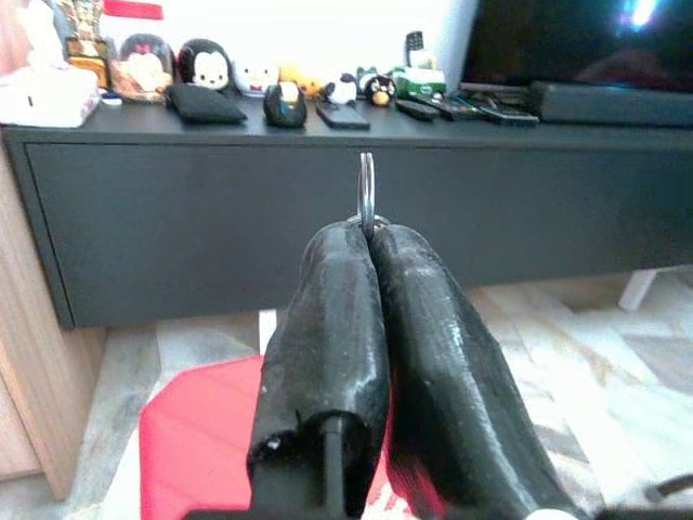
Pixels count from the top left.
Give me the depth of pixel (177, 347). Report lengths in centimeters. 103.8
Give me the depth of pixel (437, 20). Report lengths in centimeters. 107.1
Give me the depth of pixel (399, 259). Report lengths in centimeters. 7.2
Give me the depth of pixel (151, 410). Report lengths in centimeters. 36.8
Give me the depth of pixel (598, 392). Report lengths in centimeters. 104.5
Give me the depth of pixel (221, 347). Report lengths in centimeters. 105.8
